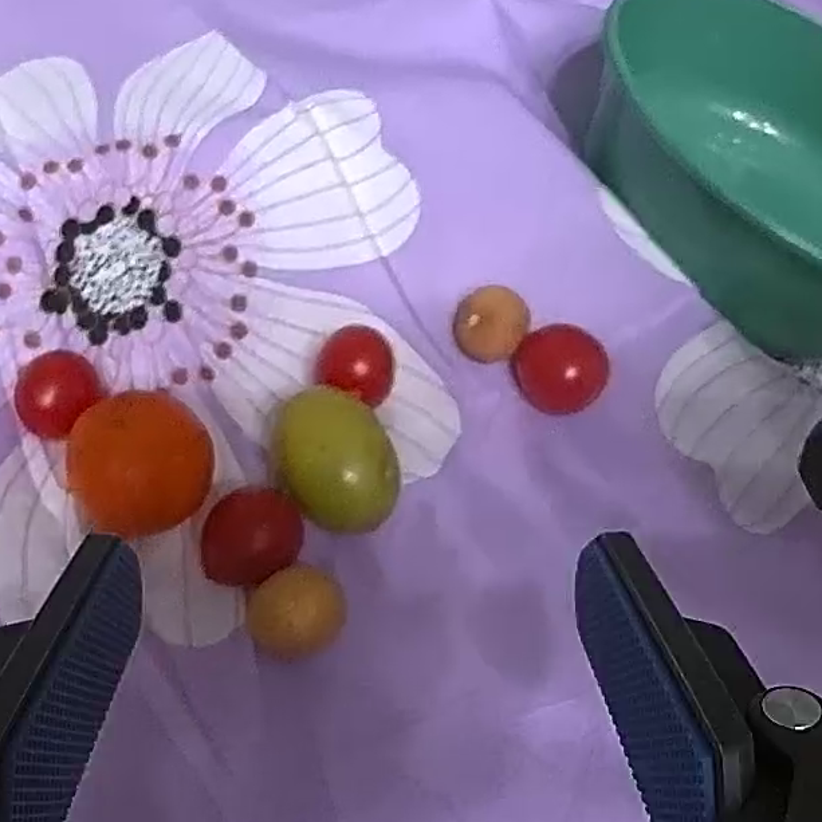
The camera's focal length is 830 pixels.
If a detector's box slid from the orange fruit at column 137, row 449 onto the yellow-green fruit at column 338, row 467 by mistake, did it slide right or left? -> Right.
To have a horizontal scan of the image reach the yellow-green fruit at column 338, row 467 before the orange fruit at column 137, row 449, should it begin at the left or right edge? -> Right.
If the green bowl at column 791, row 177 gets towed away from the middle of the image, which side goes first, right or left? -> Right.
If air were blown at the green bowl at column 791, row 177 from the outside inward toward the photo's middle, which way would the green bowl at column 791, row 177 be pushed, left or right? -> Left.
